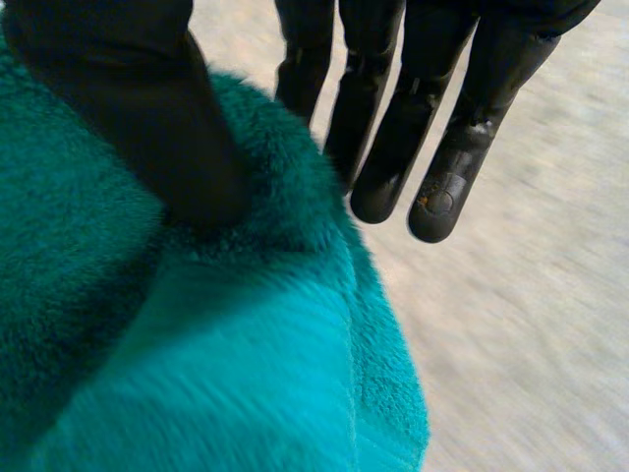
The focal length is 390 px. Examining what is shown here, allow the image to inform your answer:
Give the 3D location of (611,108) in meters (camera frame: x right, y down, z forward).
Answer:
(0.394, -0.163, 0.502)

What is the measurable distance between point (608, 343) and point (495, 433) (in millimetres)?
189

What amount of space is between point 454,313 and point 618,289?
0.203 meters

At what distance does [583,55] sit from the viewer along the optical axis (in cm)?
51.9

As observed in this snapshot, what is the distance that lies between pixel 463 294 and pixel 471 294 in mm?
11

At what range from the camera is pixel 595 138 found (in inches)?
19.99

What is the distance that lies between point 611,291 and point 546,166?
18.1cm

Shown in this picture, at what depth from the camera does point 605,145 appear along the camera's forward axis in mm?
503

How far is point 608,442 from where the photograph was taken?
19.08 inches

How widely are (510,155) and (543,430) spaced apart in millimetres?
375

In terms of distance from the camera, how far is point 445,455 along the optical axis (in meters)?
0.555

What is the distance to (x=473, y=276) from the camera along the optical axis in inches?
21.86

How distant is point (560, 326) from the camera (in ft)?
1.676

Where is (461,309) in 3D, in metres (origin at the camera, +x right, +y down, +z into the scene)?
(0.217, 0.111, 0.559)

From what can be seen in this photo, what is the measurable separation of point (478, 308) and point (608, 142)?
0.908 ft

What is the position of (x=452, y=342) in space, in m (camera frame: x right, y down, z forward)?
(0.205, 0.160, 0.561)

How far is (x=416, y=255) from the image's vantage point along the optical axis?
58.7cm

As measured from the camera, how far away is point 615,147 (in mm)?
498
